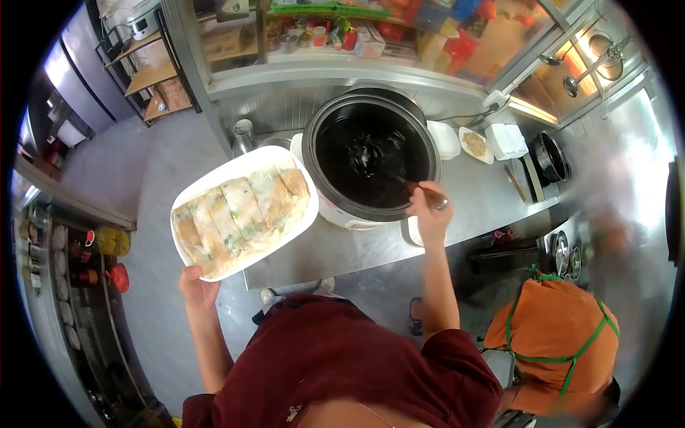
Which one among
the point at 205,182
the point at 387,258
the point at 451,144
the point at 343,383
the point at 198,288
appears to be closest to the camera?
the point at 343,383

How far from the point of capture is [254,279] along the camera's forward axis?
0.565 meters

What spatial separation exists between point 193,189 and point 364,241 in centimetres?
52.1

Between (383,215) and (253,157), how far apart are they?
0.862 ft

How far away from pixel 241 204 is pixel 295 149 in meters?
0.209

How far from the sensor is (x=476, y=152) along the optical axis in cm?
88.6

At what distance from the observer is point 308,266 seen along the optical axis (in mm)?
622

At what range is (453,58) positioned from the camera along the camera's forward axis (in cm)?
140.3

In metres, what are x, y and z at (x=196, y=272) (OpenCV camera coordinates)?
(-0.211, 0.083, 0.243)

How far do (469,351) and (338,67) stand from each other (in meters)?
0.687

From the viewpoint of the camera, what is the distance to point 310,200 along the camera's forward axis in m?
0.324

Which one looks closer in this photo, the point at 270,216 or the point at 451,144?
the point at 270,216

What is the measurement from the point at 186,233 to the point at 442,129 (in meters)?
0.882

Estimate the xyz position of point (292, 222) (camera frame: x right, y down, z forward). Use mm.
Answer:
(-80, 15, 308)

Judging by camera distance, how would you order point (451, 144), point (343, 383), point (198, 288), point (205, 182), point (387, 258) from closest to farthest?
point (343, 383) < point (198, 288) < point (205, 182) < point (387, 258) < point (451, 144)

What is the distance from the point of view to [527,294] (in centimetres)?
52.7

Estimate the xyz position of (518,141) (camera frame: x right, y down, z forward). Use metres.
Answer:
(0.930, -0.383, 0.880)

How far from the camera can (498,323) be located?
59.4 centimetres

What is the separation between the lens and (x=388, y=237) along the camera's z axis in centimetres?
70.6

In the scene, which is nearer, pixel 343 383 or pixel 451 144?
pixel 343 383

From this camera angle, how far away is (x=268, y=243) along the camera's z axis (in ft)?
0.964

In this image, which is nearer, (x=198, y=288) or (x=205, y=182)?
(x=198, y=288)

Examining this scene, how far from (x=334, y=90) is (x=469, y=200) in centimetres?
69.3
